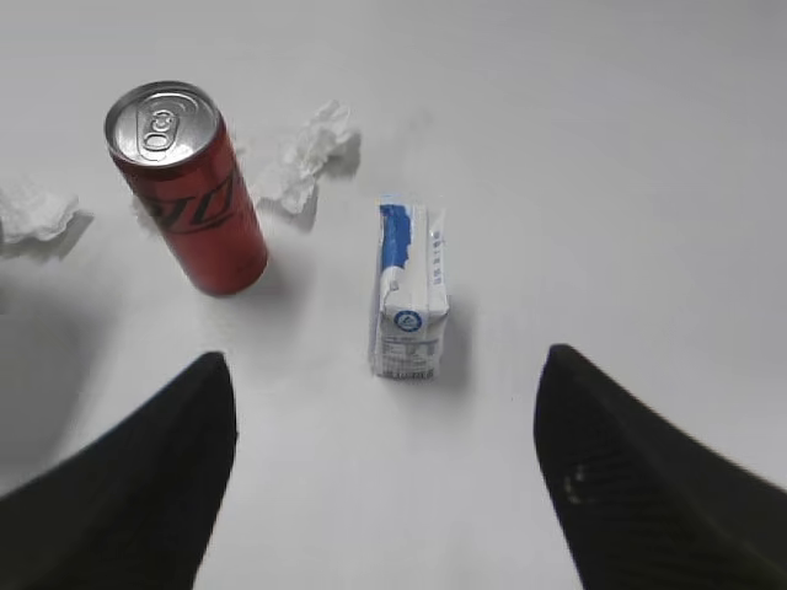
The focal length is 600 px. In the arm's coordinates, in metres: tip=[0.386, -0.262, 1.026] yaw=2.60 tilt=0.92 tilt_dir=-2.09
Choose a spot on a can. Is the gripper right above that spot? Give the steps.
Can: pixel (188, 184)
Where the gripper would land: (396, 524)
Offset right in the image ≈ -0.095 m
Offset up in the image ≈ 0.139 m
Image right, in the arm's axes = (cos(yaw), sin(yaw)) = (cos(2.60), sin(2.60)) = (-0.857, 0.516)
Image up, in the arm's axes = (-sin(yaw), cos(yaw)) = (-0.516, -0.857)
Move = offset right × image right + offset up × image up = -0.095 × (-0.857, 0.516) + 0.139 × (-0.516, -0.857) = (0.010, -0.168) m
Goal = tip + move = (0.386, -0.262) + (0.010, -0.168) = (0.396, -0.430) m
Distance to move = √(0.010² + (-0.168)²) = 0.168 m
Lined up (within 0.02 m)? 0.168 ≥ 0.02, so no
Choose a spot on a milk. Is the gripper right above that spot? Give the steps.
Milk: pixel (412, 287)
Where the gripper would land: (396, 524)
Offset right in the image ≈ 0.010 m
Offset up in the image ≈ 0.095 m
Image right, in the arm's axes = (cos(yaw), sin(yaw)) = (cos(2.60), sin(2.60)) = (-0.857, 0.516)
Image up, in the arm's axes = (-sin(yaw), cos(yaw)) = (-0.516, -0.857)
Move = offset right × image right + offset up × image up = 0.010 × (-0.857, 0.516) + 0.095 × (-0.516, -0.857) = (-0.058, -0.076) m
Goal = tip + move = (0.386, -0.262) + (-0.058, -0.076) = (0.328, -0.338) m
Distance to move = √((-0.058)² + (-0.076)²) = 0.096 m
Lined up (within 0.02 m)? 0.096 ≥ 0.02, so no
